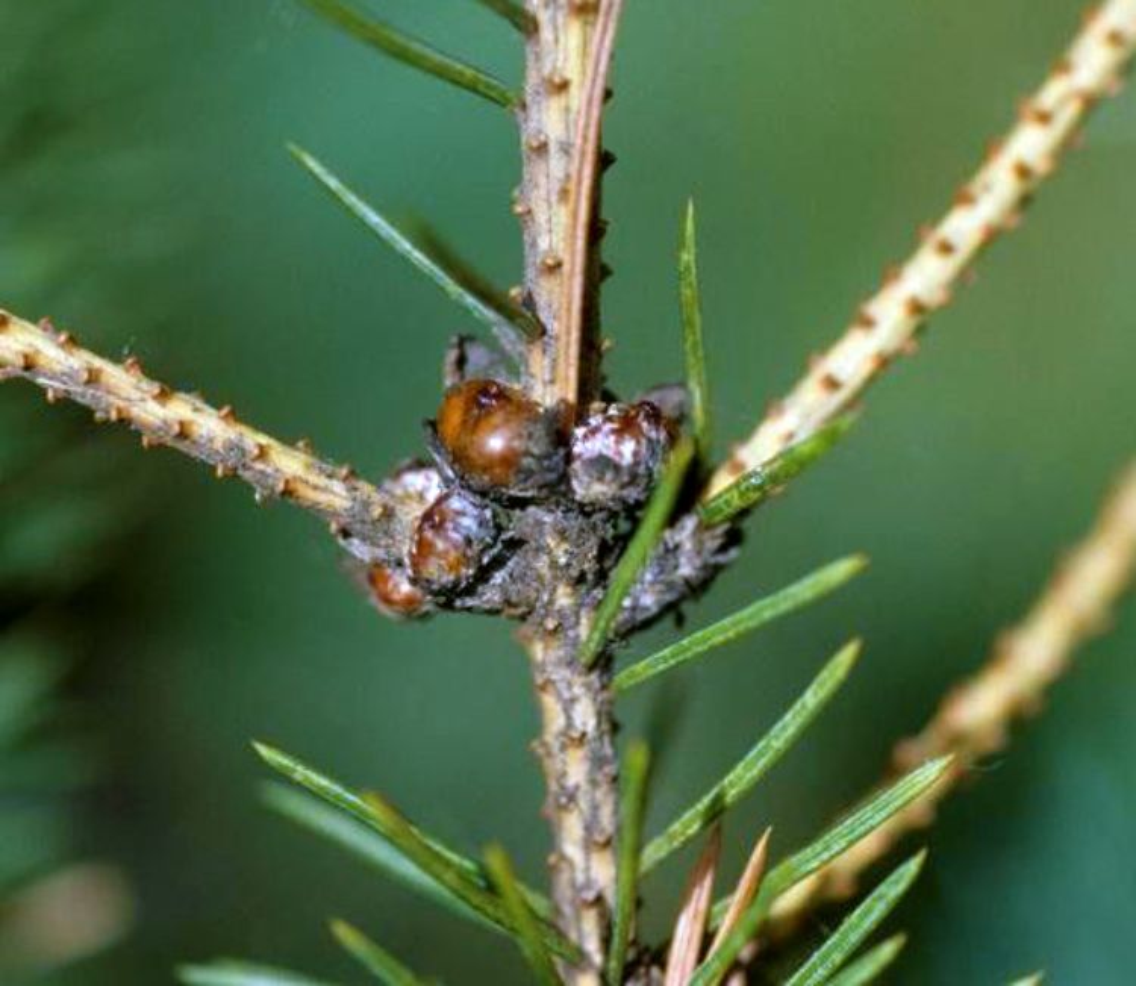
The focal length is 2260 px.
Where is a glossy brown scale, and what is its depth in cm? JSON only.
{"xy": [499, 438], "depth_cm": 9.0}
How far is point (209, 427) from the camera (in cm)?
9.2
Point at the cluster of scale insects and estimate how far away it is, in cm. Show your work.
Location: (517, 496)
Edge pixels: (368, 583), (683, 396)
Apparent size = √((683 - 368)² + (583 - 396)²) = 366 px
True size ≈ 1.5 cm
Distance = focal length × true size / apparent size = 2260 × 1.5 / 366 = 9.3 cm
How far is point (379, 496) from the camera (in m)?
0.094
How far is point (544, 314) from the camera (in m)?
0.092
